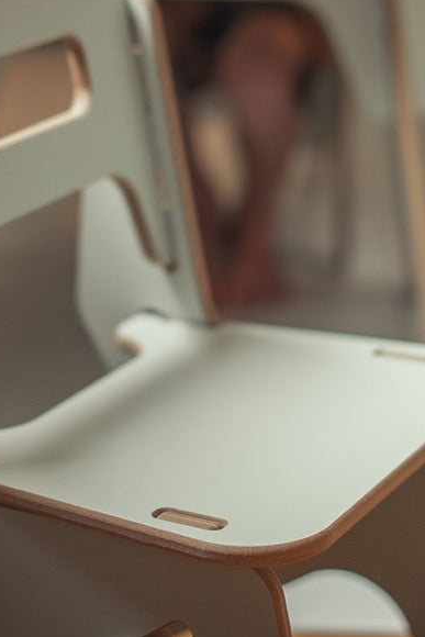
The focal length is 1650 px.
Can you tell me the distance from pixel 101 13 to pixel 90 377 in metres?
0.94

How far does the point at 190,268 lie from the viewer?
140cm

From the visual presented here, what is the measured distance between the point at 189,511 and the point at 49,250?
1523 millimetres

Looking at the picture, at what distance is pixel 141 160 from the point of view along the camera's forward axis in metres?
1.36

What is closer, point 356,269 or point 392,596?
point 392,596

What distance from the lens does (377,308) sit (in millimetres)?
2433

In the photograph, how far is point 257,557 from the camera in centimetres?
103

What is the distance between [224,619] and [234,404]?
0.76 feet

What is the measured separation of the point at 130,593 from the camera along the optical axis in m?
1.10

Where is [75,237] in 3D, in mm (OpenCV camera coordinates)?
(-219, -129, 2623)

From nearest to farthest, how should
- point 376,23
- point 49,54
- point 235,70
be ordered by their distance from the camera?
point 376,23 < point 235,70 < point 49,54

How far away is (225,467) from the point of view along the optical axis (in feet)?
3.81

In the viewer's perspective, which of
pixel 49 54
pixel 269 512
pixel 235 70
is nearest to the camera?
pixel 269 512

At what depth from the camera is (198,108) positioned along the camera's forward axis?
2.48 metres

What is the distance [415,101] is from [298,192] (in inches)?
32.1

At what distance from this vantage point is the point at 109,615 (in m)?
1.12

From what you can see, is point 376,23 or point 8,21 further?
point 376,23

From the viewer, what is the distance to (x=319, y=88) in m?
2.49

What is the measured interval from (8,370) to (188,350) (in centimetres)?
85

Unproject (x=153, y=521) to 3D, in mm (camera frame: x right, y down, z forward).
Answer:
(-38, 130, 1072)

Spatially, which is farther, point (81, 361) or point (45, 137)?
point (81, 361)

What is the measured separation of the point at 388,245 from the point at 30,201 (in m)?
1.51

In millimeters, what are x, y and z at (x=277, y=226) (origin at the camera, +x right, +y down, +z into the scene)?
(107, -152, 2728)
